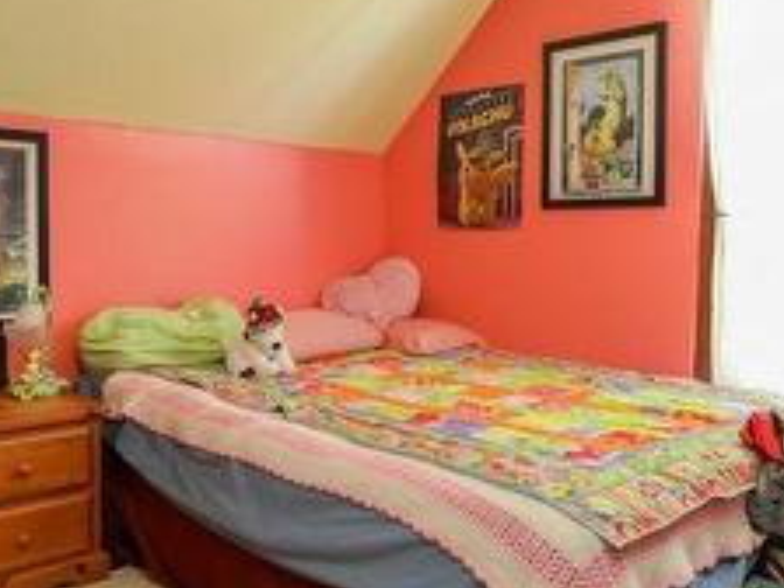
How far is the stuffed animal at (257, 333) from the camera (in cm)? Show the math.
Opposite edges: (261, 296), (261, 379)
Physical size ≈ 30.5 cm
Size in pixels = 379 − 296 = 83 px
Focal length ≈ 790 px
Depth = focal length × physical size ÷ size in pixels = 790 × 30.5 ÷ 83 = 290.3 cm
